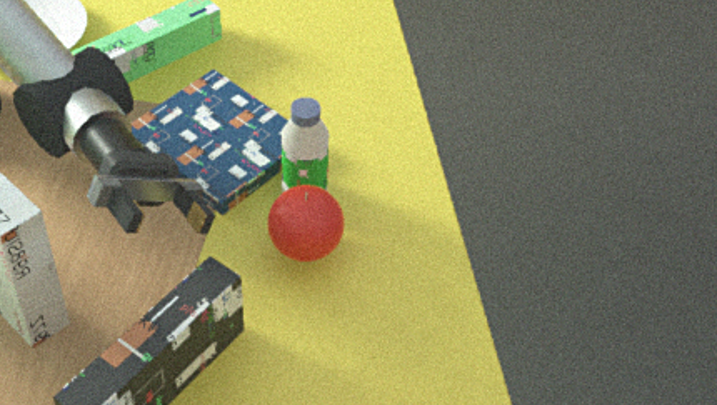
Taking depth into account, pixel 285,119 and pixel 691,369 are one hundred nineteen centimetres apart.
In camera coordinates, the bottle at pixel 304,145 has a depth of one hundred fourteen centimetres.
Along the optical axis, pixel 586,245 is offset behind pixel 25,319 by one hundred twenty-seven centimetres.
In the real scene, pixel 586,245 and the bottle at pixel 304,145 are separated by one hundred twenty-nine centimetres, point to point.
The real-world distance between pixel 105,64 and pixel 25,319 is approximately twenty-six centimetres.
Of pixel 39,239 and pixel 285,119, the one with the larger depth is pixel 285,119.
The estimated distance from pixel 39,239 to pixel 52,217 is twenty centimetres.
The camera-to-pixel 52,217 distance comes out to one hundred eighteen centimetres.
